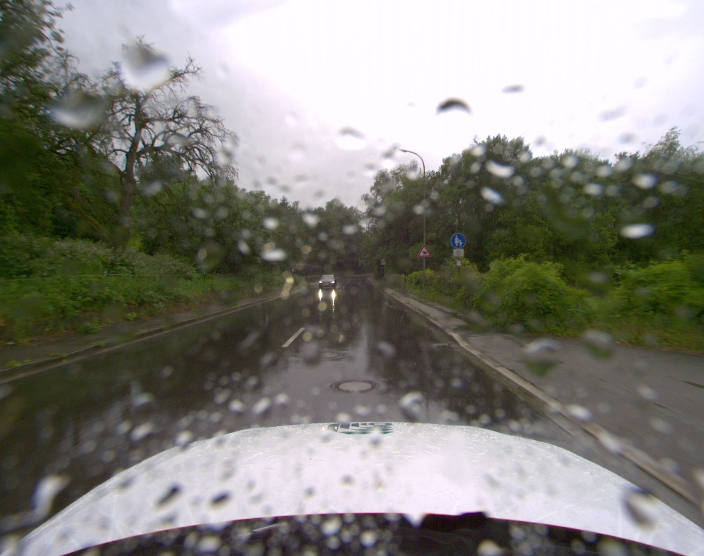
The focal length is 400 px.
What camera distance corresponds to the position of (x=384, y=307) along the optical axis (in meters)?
53.4

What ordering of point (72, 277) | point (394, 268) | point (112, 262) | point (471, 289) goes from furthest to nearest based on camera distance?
1. point (394, 268)
2. point (112, 262)
3. point (471, 289)
4. point (72, 277)

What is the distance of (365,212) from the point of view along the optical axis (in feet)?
218

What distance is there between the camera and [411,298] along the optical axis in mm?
22249

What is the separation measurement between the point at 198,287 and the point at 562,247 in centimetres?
2678

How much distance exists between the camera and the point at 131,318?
12.4 meters

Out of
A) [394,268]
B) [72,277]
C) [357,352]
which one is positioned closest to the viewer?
[357,352]

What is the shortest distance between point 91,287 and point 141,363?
3369mm

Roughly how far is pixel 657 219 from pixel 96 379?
41.1 meters

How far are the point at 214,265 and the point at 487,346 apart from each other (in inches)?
997

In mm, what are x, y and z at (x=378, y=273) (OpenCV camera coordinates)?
(4777, -739, 71168)

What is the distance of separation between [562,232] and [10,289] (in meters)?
31.7

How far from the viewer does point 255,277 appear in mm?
33352

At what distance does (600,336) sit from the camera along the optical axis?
8143 millimetres

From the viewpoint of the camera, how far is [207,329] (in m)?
18.6

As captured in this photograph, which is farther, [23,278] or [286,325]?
[286,325]

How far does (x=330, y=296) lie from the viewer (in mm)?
43632

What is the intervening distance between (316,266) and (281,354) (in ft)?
222

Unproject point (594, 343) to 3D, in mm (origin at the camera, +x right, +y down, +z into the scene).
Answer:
(4650, 1236, 7624)

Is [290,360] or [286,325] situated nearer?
[290,360]

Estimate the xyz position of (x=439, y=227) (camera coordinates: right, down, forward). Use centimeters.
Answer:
(842, -483, 3802)

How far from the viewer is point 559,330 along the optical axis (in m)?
8.57

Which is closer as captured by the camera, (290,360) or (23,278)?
(290,360)
